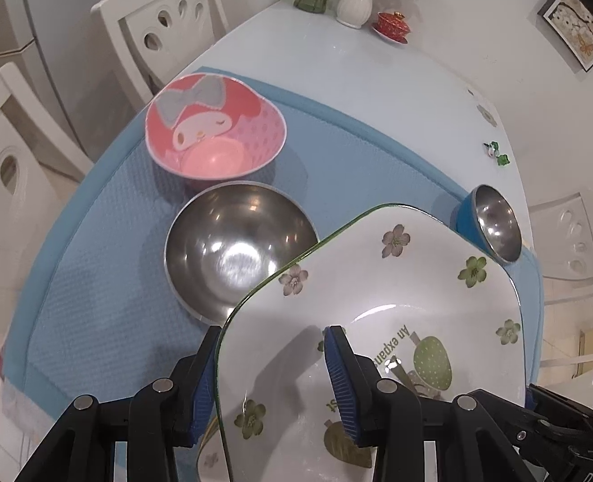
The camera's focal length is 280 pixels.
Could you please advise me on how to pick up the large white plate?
Please grip it gently but firmly by the rim and keep it steady so that it doesn't slip or chip.

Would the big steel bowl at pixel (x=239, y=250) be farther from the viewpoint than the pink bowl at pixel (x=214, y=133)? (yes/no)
no

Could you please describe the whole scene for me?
A white table partly covered by a blue mat holds a pink cartoon-print bowl, a steel bowl, a blue cup with a metallic inside and a large white plate with flower decorations. Black gripper fingers reach in from the bottom edge, over the large plate. White chairs stand around the table, and a few small ornaments sit at its far end.

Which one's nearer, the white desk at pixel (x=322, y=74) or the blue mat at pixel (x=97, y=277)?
That would be the blue mat.

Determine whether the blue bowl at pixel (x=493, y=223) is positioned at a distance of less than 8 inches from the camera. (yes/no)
no

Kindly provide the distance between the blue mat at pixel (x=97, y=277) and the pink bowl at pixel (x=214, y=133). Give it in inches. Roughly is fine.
They're about 7 inches apart.

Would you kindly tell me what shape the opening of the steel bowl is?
It is round.

